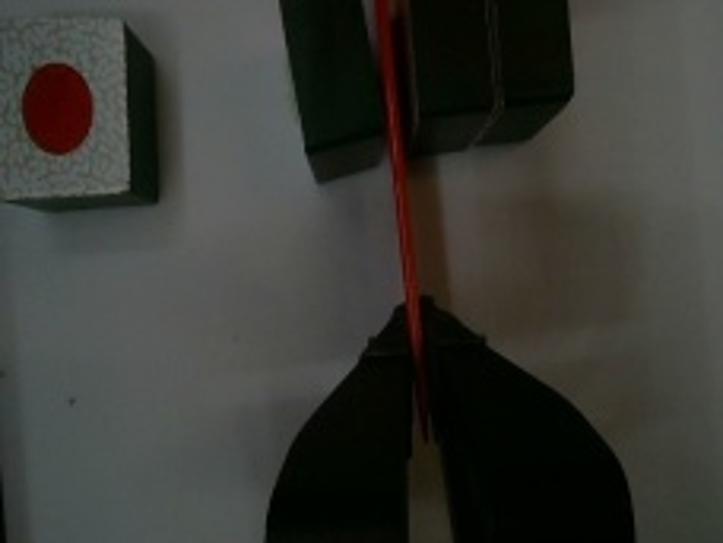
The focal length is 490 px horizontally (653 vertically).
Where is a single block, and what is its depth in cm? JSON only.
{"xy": [318, 65], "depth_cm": 11.7}
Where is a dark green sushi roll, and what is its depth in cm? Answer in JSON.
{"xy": [531, 26], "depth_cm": 11.9}
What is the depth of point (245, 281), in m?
0.15
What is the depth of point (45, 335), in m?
0.15
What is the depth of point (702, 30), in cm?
15.3
